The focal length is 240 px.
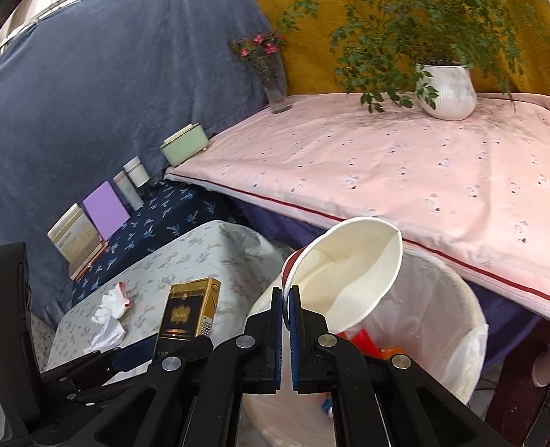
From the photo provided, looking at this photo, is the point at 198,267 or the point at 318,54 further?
the point at 318,54

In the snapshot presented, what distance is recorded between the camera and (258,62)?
0.86 metres

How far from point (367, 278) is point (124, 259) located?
2.459 ft

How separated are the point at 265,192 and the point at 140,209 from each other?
0.77 m

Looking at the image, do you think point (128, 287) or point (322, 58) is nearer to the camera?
point (128, 287)

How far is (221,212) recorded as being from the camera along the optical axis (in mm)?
871

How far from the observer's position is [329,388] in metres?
0.06

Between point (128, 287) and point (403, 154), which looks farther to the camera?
point (128, 287)

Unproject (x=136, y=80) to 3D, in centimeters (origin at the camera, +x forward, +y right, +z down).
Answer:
(76.0, -60.9, -63.0)

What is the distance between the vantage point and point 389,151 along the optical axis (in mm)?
381

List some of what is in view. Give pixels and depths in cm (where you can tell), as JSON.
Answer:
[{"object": "glass vase", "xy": [275, 82]}, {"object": "potted plant", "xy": [447, 89], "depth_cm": 34.7}, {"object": "higher pink-clothed table", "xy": [418, 170], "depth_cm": 30.7}, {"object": "dark blue shelf", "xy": [162, 219], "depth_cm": 73.1}, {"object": "green box", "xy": [183, 149], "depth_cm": 87.1}, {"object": "white-lined trash bin", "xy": [438, 323], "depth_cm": 21.6}]

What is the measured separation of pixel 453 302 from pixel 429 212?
0.352 feet

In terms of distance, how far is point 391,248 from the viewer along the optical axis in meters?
0.14

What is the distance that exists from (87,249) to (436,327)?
1133mm

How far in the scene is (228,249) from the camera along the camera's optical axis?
41.8 cm

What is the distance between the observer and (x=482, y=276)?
0.16 meters

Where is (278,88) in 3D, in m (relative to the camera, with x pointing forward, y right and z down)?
(0.952, 0.007, -0.615)

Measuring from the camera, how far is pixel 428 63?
0.38 meters
